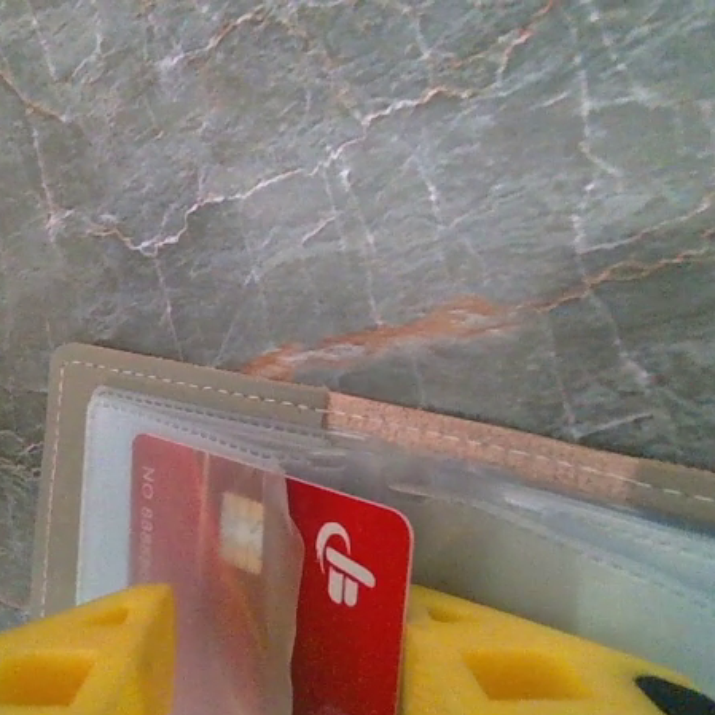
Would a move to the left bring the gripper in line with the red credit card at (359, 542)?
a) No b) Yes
a) No
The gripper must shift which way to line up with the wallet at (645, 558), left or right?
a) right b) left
a) right
